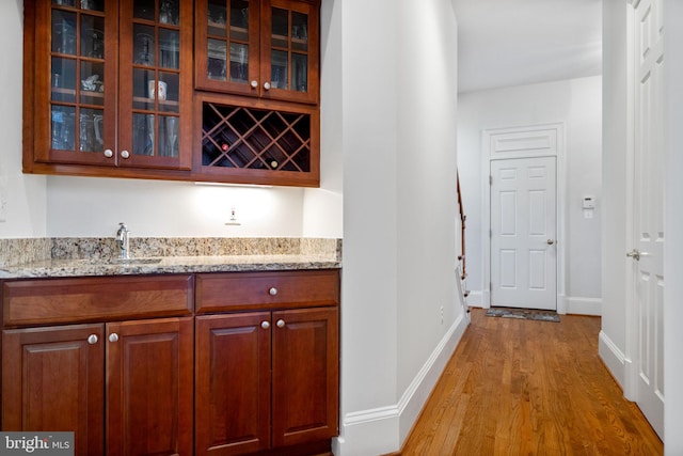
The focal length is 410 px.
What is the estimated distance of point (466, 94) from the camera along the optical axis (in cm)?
575

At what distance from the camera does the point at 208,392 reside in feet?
5.62

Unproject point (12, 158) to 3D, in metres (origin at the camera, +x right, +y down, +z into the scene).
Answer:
(-1.37, -0.29, 1.70)

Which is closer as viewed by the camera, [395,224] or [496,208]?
[395,224]

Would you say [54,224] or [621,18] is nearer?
[54,224]

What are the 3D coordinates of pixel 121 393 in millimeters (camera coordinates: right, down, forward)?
(-861, 646, 1596)

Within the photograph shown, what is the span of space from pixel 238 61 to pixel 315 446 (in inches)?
75.3

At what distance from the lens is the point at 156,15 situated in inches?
75.6

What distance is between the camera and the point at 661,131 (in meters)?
2.12

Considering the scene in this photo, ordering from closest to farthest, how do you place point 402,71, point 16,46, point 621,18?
point 16,46 < point 402,71 < point 621,18

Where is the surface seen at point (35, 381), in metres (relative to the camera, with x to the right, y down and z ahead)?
(-1.12, 0.56, 1.50)

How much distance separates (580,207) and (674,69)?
407 cm

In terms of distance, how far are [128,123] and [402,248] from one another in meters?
1.46

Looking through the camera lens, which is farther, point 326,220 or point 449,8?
point 449,8

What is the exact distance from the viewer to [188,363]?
1.69 meters

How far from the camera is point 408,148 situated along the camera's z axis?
230 centimetres

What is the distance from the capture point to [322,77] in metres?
2.12

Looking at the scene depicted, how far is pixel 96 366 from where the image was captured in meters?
1.57

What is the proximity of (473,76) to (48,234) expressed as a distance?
16.0 ft

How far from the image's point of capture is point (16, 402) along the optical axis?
148cm

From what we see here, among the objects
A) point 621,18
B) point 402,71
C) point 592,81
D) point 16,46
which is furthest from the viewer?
point 592,81

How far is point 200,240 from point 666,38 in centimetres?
228

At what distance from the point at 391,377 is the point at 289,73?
1.63 metres
